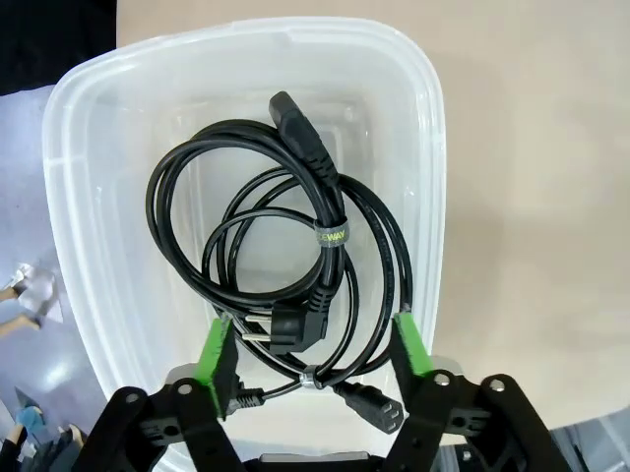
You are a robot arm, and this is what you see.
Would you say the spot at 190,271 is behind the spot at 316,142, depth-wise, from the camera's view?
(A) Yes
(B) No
A
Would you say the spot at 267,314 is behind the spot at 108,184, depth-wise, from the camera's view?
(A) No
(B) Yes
B
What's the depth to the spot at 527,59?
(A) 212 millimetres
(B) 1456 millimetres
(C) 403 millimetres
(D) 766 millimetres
A
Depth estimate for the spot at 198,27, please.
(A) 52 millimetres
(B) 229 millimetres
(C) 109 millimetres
B
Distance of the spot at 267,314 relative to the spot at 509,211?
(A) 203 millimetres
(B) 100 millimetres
A
